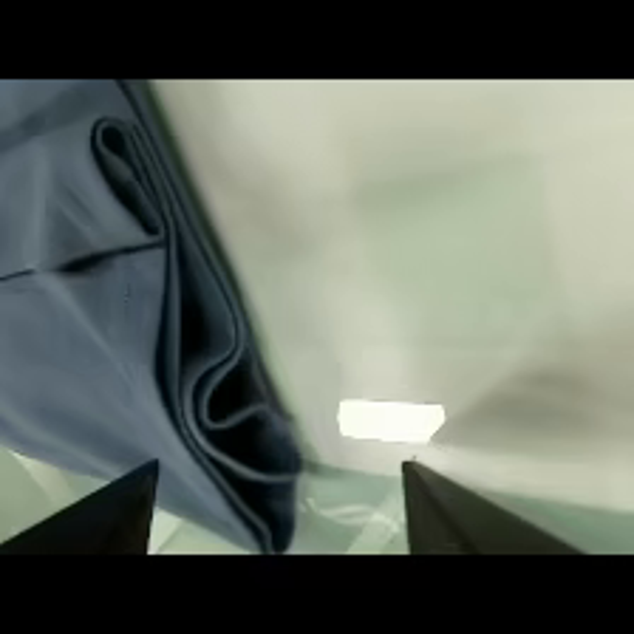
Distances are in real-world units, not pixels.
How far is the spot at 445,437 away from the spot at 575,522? It's about 39 mm.
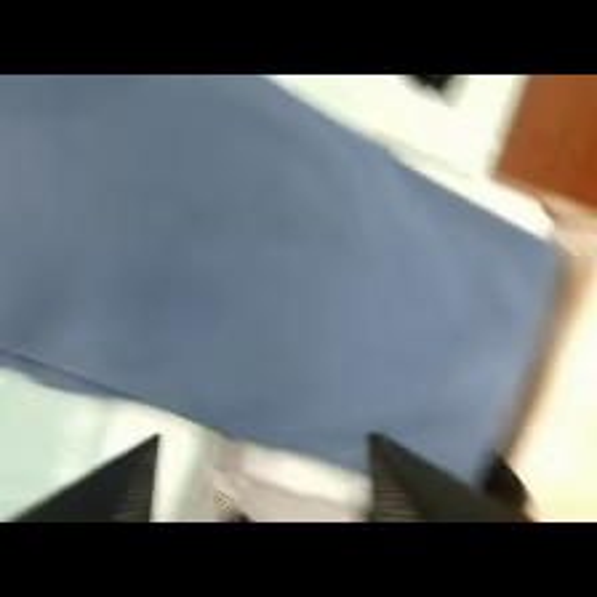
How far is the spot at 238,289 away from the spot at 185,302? It's about 34 mm.
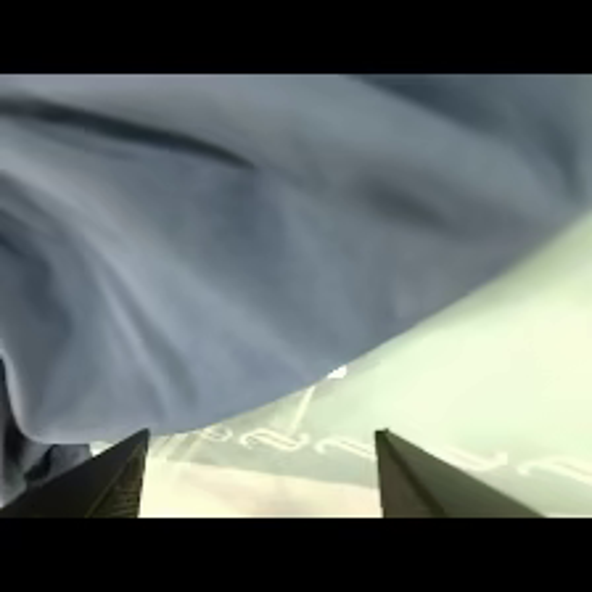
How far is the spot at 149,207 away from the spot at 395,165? It's about 90 mm.
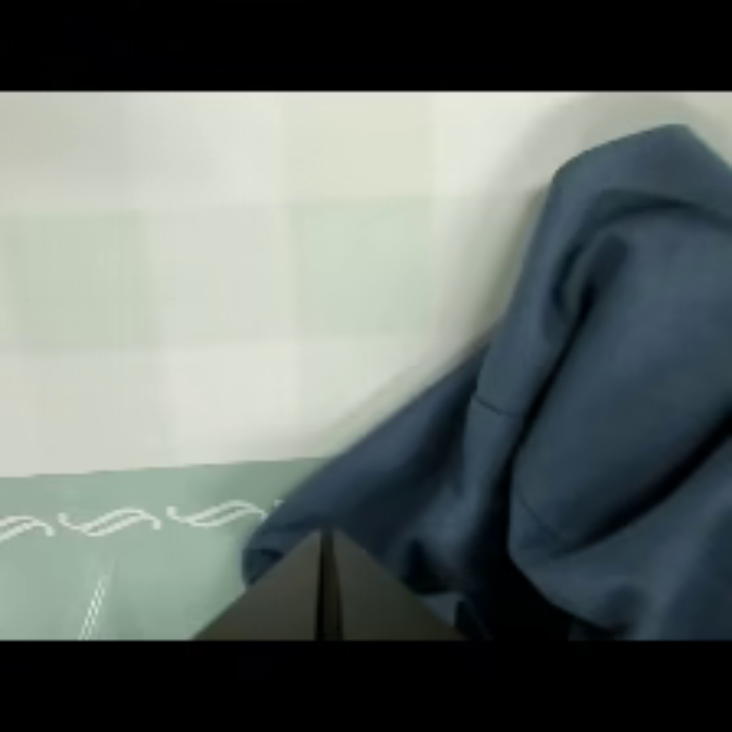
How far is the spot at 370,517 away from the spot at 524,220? It's about 108 mm.
